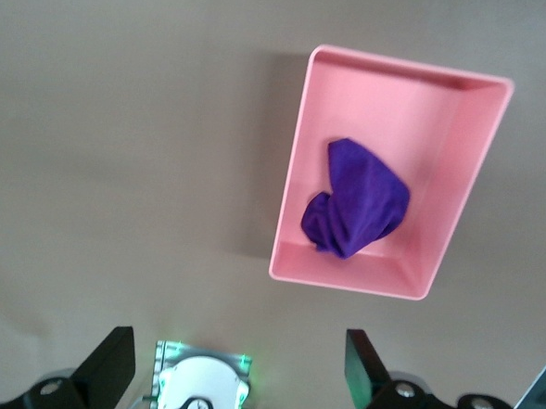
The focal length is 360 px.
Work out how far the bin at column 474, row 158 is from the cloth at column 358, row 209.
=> 16.4 centimeters
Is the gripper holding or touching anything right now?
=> No, the gripper isn't holding or touching anything.
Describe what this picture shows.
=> A crumpled purple cloth lies in a pink rectangular bin on a plain greyish surface, with black gripper parts visible along the bottom edge.
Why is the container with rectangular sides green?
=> The container isn't green; it is pink.
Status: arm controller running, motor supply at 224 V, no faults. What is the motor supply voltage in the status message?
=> The motor supply is at 224 V.
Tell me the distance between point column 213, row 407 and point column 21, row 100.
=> 60.3 centimeters
